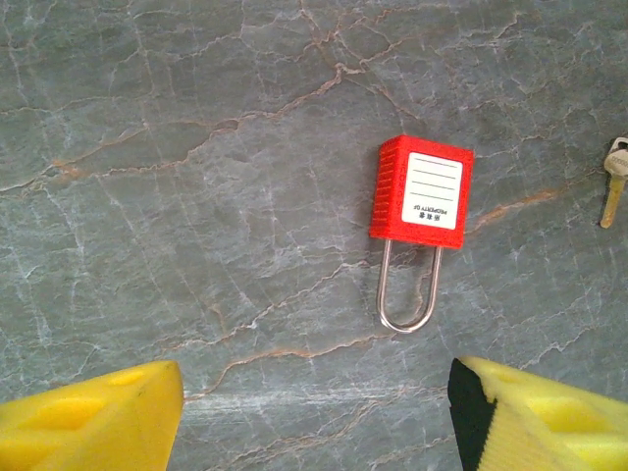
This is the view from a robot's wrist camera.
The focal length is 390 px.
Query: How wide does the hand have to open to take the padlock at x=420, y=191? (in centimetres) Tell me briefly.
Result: Just about 4.2 centimetres.
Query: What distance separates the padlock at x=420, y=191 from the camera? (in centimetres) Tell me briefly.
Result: Maybe 16.7 centimetres.
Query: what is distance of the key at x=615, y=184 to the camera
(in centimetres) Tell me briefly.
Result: Looks like 22.1 centimetres.
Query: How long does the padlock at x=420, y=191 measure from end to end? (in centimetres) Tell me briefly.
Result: 8.6 centimetres end to end.
